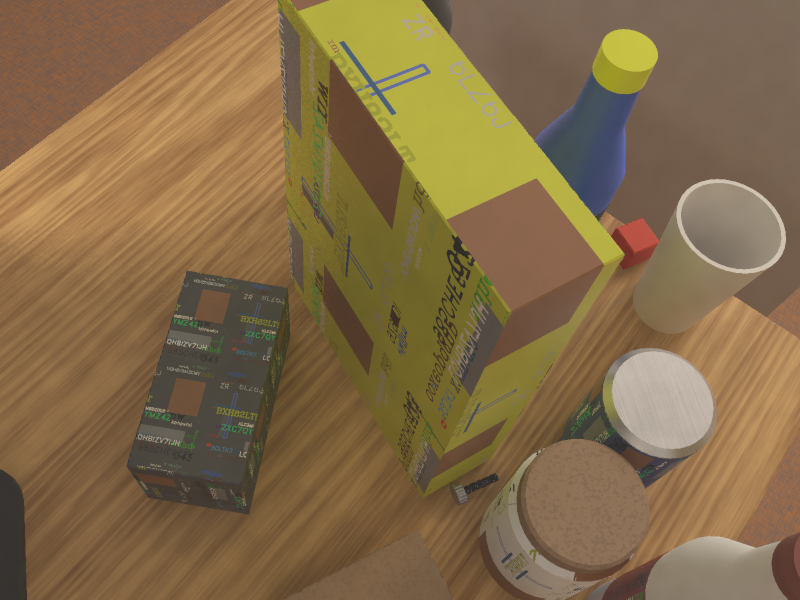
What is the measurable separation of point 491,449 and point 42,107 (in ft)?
4.75

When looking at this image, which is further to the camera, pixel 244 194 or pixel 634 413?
pixel 244 194

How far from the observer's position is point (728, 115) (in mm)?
920

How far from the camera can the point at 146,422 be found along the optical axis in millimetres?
473

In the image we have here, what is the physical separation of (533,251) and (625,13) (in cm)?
69.8

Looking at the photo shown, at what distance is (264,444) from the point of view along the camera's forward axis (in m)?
0.54

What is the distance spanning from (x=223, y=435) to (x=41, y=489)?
141 mm

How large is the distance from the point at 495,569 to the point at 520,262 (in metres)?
0.26

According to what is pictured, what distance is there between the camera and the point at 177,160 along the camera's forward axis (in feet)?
2.13

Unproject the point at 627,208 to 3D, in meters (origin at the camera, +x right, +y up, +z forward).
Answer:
(0.314, 0.126, 1.129)

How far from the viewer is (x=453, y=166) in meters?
0.33

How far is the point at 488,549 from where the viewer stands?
19.78 inches

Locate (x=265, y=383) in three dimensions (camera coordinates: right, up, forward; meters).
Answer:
(-0.081, -0.050, 0.494)

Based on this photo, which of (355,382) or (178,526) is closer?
(178,526)

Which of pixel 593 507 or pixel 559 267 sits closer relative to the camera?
pixel 559 267

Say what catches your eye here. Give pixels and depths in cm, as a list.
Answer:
- cube (635, 242): 62.3 cm
- cup (722, 237): 58.4 cm

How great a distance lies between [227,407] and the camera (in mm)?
482

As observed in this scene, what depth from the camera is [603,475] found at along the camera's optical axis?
442 mm
